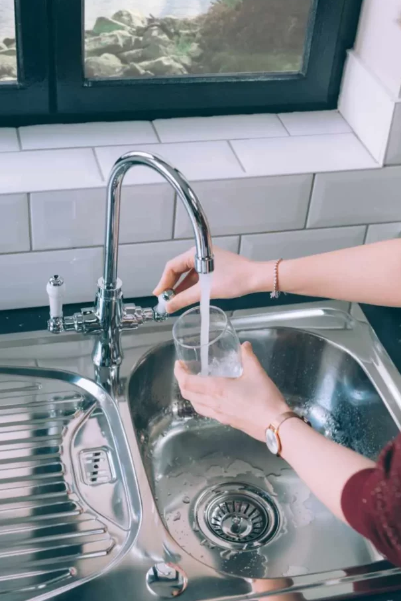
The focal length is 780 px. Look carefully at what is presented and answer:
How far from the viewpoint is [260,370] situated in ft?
3.28

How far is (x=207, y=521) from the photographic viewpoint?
45.9 inches

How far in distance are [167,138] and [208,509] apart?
24.4 inches

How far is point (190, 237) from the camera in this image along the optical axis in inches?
51.0

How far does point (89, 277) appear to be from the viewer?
1282 mm

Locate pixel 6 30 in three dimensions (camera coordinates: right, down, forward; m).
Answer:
(-0.31, -0.44, 1.26)

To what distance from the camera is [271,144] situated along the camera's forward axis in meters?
1.34

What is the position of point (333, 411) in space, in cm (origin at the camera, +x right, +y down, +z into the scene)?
(22, 19, 130)

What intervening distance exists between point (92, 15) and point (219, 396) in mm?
701

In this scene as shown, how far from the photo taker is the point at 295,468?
0.90 meters

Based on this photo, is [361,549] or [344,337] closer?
[361,549]

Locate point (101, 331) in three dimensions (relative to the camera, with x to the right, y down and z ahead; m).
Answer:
(-0.15, 0.05, 1.15)

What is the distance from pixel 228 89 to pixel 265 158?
0.18 metres

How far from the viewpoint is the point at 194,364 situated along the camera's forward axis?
1.02 meters

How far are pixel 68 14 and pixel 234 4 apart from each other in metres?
0.30

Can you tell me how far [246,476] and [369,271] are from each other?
0.38 metres

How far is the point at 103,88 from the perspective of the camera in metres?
1.34

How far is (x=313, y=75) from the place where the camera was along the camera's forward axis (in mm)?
1431

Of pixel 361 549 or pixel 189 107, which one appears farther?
pixel 189 107

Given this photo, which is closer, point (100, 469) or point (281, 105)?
point (100, 469)

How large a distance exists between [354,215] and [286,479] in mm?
471
